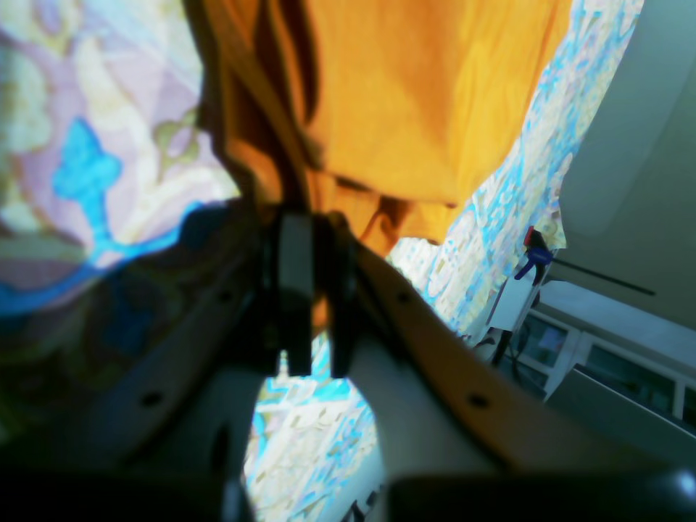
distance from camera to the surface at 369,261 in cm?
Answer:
9.7 centimeters.
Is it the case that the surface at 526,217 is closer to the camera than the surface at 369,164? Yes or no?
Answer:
No.
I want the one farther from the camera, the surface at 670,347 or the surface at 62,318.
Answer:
The surface at 670,347.
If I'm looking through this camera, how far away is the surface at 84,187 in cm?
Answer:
7.1 centimeters.
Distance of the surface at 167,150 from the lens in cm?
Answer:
8.4 centimeters.
